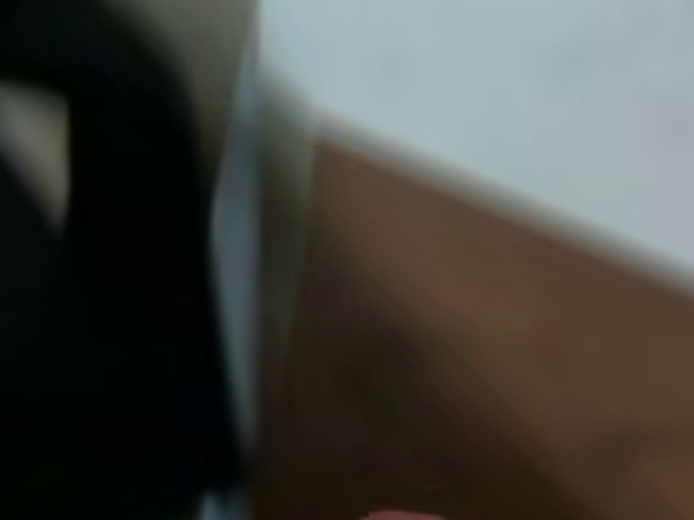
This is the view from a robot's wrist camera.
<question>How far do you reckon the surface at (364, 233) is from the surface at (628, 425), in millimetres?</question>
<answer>The distance separating the surface at (364, 233) and the surface at (628, 425) is roughly 137 millimetres.</answer>
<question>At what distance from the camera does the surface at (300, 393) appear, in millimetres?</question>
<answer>From the viewpoint of this photo, the surface at (300, 393) is 341 millimetres away.</answer>
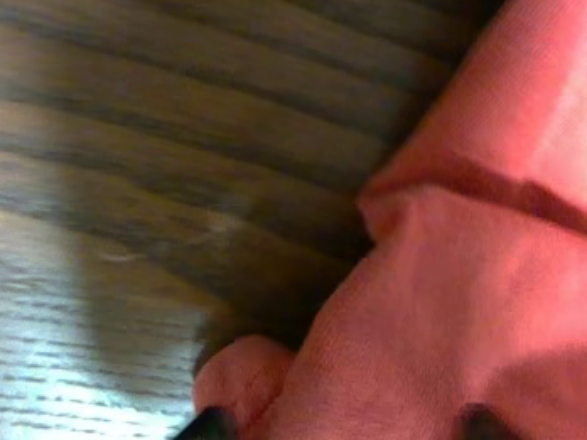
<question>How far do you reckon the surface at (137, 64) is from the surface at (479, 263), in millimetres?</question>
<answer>The distance separating the surface at (137, 64) and the surface at (479, 263) is roughly 73 millimetres.</answer>
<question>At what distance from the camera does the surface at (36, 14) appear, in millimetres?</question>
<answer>From the viewpoint of this photo, the surface at (36, 14) is 104 millimetres away.</answer>
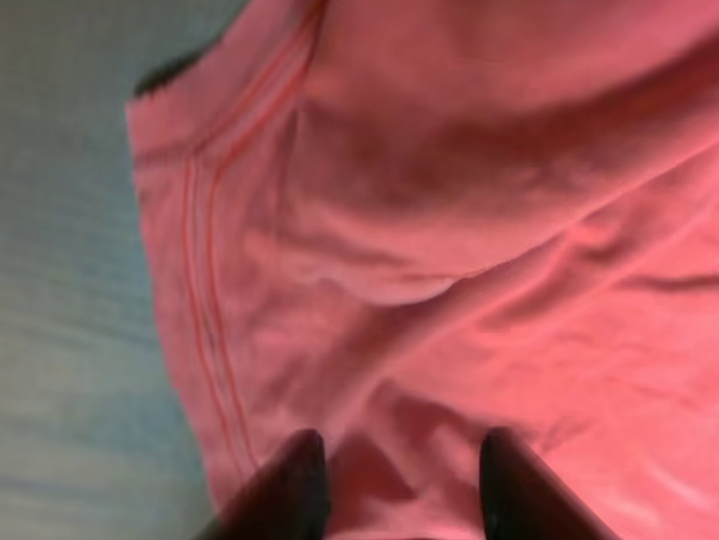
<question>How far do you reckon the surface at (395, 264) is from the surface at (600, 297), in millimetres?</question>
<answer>The distance separating the surface at (395, 264) and the surface at (600, 297) is roughly 71 millimetres.</answer>
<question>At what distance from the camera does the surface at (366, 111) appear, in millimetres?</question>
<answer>From the viewpoint of this photo, the surface at (366, 111) is 156 millimetres away.</answer>
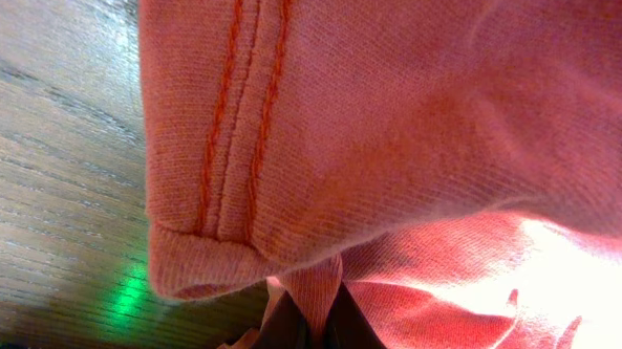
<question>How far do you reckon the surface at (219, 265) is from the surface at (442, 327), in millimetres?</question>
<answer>The distance separating the surface at (219, 265) and the surface at (442, 327) is roughly 100 millimetres.</answer>
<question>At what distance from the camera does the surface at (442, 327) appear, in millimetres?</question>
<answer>From the viewpoint of this photo, the surface at (442, 327) is 127 millimetres away.</answer>
